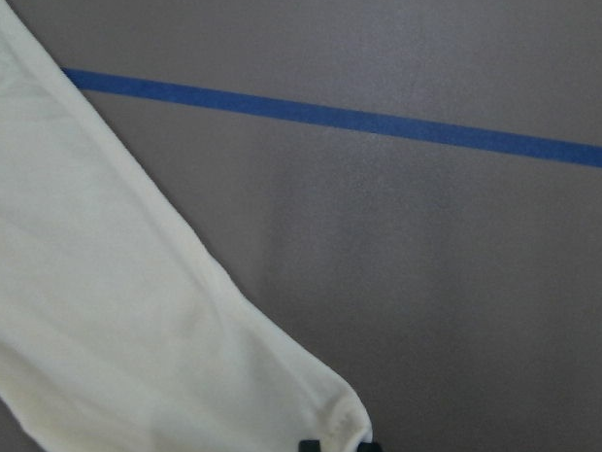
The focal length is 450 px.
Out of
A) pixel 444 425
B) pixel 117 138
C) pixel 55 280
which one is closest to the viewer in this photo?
pixel 444 425

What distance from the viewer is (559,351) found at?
0.545ft

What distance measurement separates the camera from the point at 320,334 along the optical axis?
17.2 centimetres

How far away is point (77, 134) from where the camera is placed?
0.671ft

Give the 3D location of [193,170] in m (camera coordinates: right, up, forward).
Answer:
(-0.047, 0.025, 0.199)

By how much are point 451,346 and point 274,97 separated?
5.21 inches

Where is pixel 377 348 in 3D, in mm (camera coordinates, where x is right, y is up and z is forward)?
(29, -46, 169)

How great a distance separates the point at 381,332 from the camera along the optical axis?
0.171 meters

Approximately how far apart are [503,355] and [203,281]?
0.117 m

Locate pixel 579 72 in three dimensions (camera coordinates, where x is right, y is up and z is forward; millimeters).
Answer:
(129, 71, 207)

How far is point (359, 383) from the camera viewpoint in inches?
6.52

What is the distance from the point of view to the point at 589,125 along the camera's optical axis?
19.7 centimetres

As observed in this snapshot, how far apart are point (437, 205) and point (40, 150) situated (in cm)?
17.8

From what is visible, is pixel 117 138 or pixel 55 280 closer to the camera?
pixel 55 280

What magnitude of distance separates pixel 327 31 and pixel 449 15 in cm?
6.1

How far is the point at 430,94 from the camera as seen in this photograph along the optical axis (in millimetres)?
206

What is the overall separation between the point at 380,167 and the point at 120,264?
0.116 metres

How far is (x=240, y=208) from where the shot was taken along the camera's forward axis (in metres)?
0.192

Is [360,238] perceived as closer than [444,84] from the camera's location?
Yes

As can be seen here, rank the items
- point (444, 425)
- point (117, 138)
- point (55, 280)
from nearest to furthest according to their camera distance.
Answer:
point (444, 425) → point (55, 280) → point (117, 138)

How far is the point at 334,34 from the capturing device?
0.724ft

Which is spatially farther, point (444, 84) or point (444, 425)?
point (444, 84)

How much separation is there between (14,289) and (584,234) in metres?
0.232
